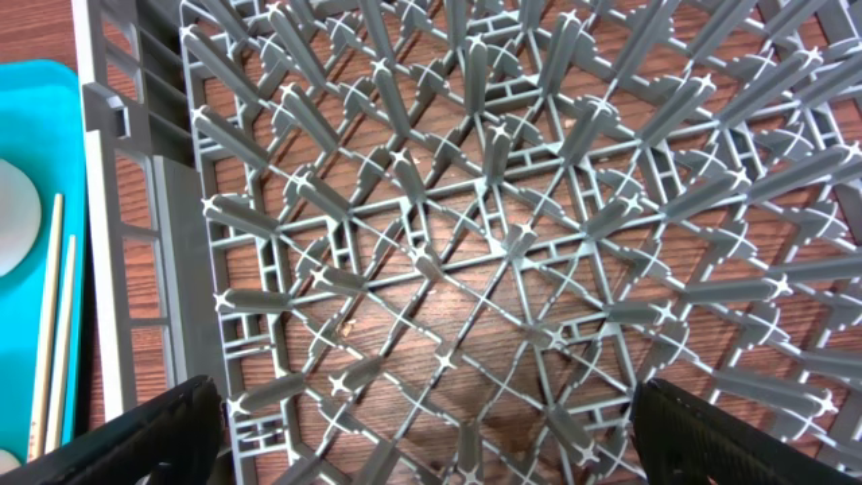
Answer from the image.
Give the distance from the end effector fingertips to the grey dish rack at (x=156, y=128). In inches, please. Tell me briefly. The grey dish rack at (x=156, y=128) sits 11.2 in from the gripper's fingertips.
